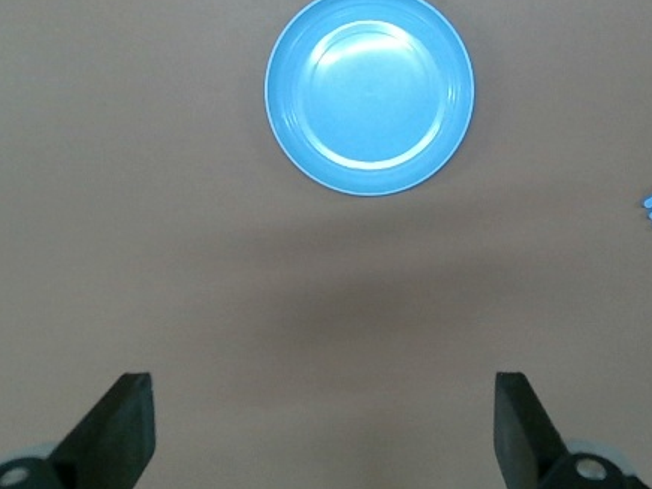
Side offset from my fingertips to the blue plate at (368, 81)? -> right: 0.016 m
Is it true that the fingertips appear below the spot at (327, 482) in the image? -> no
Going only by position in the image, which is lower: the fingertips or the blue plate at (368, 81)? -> the fingertips
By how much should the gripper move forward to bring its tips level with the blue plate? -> approx. 0.411 m
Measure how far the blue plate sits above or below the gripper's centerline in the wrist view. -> up: 0.109 m
